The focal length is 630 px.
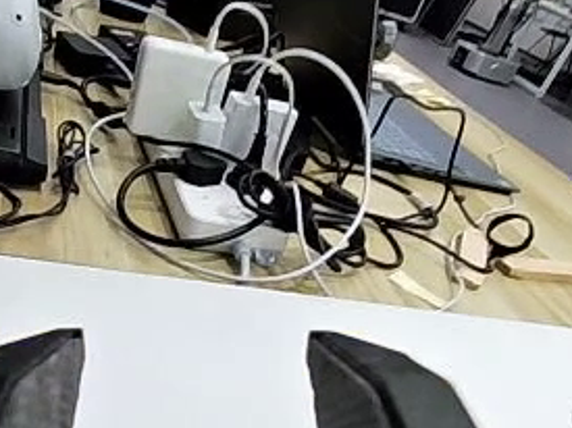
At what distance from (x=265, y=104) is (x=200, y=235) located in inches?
4.92

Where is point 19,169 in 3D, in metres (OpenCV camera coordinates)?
(-0.193, -0.033, 0.449)

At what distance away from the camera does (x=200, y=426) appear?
30.3 centimetres

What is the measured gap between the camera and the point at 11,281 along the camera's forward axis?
1.144ft

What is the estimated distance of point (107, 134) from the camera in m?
0.59

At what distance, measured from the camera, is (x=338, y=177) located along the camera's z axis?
719mm

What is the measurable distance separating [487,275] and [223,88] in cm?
30.0

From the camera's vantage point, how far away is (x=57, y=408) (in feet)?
0.26

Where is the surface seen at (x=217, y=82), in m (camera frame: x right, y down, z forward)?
(-0.057, -0.105, 0.535)

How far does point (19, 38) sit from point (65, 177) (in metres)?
0.10

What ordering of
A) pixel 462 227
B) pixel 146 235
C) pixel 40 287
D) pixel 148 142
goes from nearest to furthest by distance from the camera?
1. pixel 40 287
2. pixel 146 235
3. pixel 148 142
4. pixel 462 227

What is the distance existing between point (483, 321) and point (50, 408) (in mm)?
486

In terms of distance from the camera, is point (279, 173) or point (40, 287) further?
point (279, 173)

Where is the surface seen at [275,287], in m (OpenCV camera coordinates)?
(-0.008, 0.054, 0.470)

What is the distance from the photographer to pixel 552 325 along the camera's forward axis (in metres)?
0.57

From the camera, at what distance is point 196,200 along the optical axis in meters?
0.48

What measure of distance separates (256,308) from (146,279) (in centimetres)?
7.6

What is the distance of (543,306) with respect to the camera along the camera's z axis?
60.4 cm

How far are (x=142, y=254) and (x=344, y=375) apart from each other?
37.5 cm

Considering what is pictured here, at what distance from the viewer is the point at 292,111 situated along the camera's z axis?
0.55 meters

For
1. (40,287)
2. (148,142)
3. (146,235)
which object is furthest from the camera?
(148,142)

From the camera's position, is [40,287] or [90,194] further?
[90,194]

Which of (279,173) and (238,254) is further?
(279,173)
